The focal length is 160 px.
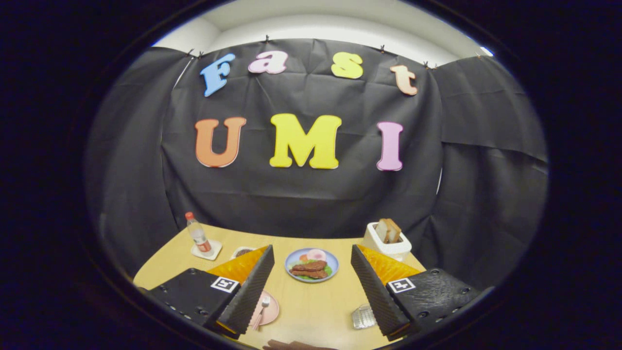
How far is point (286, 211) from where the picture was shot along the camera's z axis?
0.81m

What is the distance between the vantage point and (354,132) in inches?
30.42

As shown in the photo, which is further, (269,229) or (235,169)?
(269,229)

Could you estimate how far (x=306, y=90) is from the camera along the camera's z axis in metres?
0.72

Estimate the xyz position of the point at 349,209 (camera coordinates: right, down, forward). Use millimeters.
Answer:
(187, 196, 829)

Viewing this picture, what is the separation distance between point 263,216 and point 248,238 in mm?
180

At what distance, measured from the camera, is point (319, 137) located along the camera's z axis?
0.77m

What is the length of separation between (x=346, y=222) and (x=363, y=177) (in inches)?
12.14

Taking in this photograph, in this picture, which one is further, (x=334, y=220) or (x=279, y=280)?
(x=334, y=220)

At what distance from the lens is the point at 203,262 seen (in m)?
0.41

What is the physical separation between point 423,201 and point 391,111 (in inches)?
26.23

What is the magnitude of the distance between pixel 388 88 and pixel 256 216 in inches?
46.02

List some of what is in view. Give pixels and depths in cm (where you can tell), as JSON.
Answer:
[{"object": "pink plate", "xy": [270, 311]}, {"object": "wire cutlery holder", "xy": [363, 317]}, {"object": "small bowl", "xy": [242, 251]}, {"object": "bottle", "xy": [198, 235], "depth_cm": 42.2}]

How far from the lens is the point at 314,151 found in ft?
2.56

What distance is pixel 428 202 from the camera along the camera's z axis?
2.649 ft

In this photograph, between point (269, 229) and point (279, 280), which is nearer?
point (279, 280)

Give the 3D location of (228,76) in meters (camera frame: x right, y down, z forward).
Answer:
(-0.554, -0.745, 0.651)

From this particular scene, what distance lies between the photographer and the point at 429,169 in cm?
77.7
